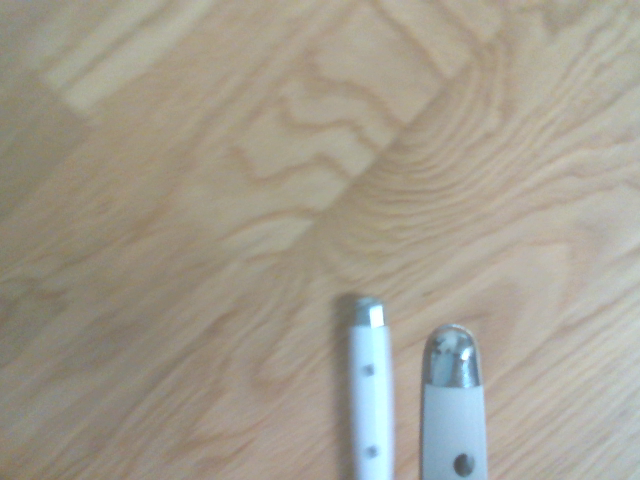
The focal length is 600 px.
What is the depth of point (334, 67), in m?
0.287
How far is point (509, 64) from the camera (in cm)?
28.6
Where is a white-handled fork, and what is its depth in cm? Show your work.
Location: (370, 400)
Endpoints: (349, 389), (393, 388)
Span in the image = √((393 − 349)² + (389 − 388)²) = 44 px
Real span ≈ 1.9 cm
Distance from the camera = focal length × real span / span in the image = 600 × 1.9 / 44 = 25.9 cm
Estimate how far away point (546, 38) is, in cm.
28.7
